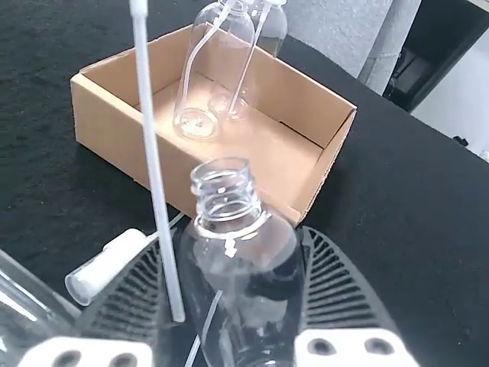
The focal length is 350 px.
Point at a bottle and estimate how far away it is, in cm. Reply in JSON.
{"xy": [241, 261], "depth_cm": 10.3}
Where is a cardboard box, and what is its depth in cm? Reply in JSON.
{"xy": [291, 137], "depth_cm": 31.4}
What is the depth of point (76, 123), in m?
0.224
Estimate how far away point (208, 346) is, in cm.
11.2
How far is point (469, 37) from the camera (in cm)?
139.0
